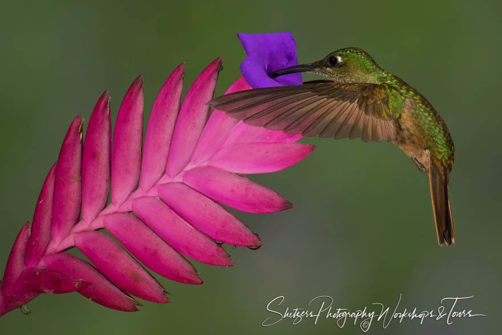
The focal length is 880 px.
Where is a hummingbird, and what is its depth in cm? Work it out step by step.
Position in the image: (356, 116)
Edge pixels: (214, 99), (454, 157)
Size in the image = sqrt((454 - 214)^2 + (157 - 99)^2) = 247 px
Physical size ≈ 9.5 cm
Depth = focal length * physical size / size in the image = 880 * 9.5 / 247 = 33.8 cm
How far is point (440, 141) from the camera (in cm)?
35.9
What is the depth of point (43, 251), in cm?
28.9
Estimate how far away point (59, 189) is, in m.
0.288
